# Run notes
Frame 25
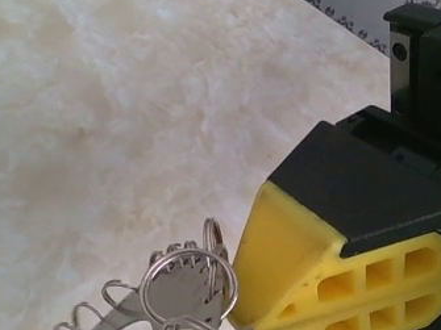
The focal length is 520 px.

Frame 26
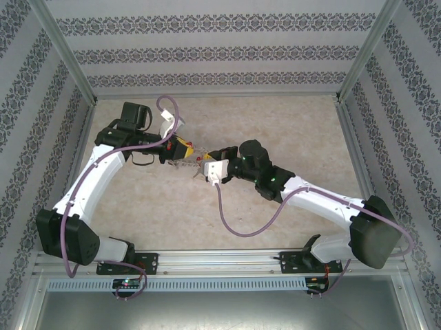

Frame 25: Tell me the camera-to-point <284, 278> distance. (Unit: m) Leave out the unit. 0.131
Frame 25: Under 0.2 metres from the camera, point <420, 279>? Yes
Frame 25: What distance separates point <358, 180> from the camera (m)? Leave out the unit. 0.139
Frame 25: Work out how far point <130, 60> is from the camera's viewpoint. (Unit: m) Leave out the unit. 0.512
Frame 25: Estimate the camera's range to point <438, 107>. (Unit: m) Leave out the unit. 0.150
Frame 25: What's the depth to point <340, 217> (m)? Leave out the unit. 0.129
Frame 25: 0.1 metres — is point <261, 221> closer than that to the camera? No
